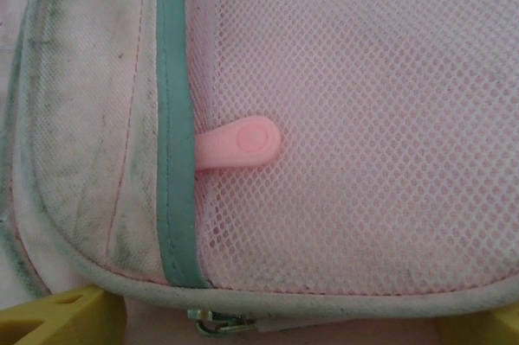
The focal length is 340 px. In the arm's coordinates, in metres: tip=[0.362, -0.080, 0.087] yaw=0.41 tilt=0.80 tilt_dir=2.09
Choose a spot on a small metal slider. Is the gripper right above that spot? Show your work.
Small metal slider: pixel (215, 321)
Where the gripper would land: (281, 298)
Offset right in the picture ≈ -0.019 m
Offset up in the picture ≈ -0.006 m
Picture right, in the arm's axes = (cos(yaw), sin(yaw)) = (cos(0.41), sin(0.41)) = (0.917, 0.399)
Picture up, in the arm's axes = (-sin(yaw), cos(yaw)) = (-0.399, 0.917)
Move = offset right * picture right + offset up * picture up = -0.019 * (0.917, 0.399) + (-0.006) * (-0.399, 0.917) = (-0.015, -0.013) m
Goal = tip + move = (0.362, -0.080) + (-0.015, -0.013) = (0.347, -0.093) m
Distance to move = sqrt((-0.015)^2 + (-0.013)^2) = 0.01985 m
Lined up (within 0.02 m)? 0.01985 < 0.02, so yes
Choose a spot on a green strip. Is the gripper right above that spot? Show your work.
Green strip: pixel (178, 139)
Where the gripper would land: (281, 298)
Offset right in the picture ≈ -0.024 m
Offset up in the picture ≈ 0.039 m
Picture right, in the arm's axes = (cos(yaw), sin(yaw)) = (cos(0.41), sin(0.41)) = (0.917, 0.399)
Picture up, in the arm's axes = (-sin(yaw), cos(yaw)) = (-0.399, 0.917)
Move = offset right * picture right + offset up * picture up = -0.024 * (0.917, 0.399) + 0.039 * (-0.399, 0.917) = (-0.038, 0.026) m
Goal = tip + move = (0.362, -0.080) + (-0.038, 0.026) = (0.324, -0.054) m
Distance to move = sqrt((-0.038)^2 + 0.026^2) = 0.046 m
Lined up (within 0.02 m)? 0.046 >= 0.02, so no
